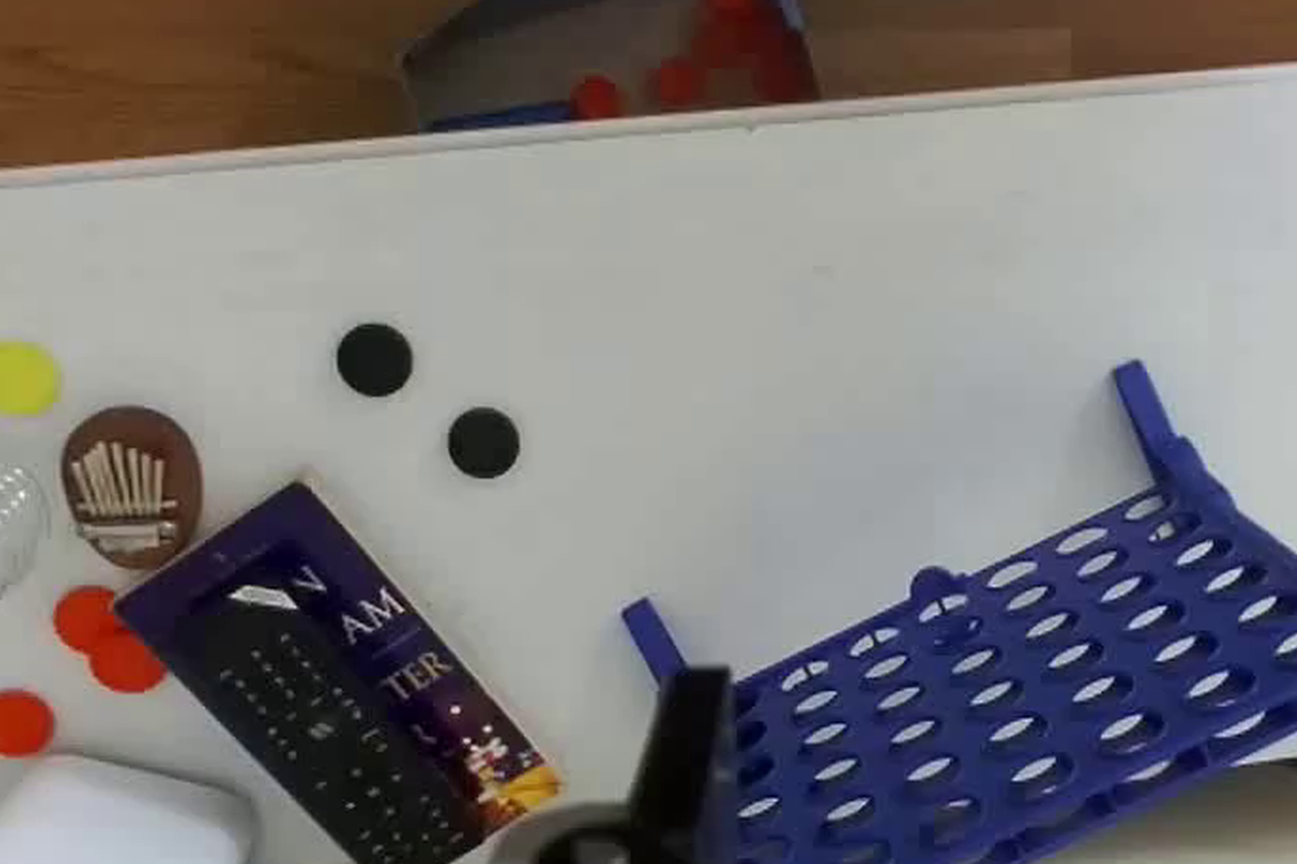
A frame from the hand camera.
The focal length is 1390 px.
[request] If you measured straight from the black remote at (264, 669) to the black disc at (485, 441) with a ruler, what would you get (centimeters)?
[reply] 13.7 cm
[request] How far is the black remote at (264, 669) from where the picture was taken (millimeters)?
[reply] 600 mm
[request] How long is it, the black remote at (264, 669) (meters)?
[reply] 0.159 m
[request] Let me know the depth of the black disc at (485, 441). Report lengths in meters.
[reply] 0.636 m
